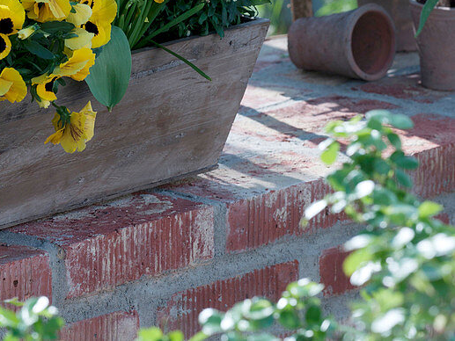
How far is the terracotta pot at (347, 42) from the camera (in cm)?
428.6
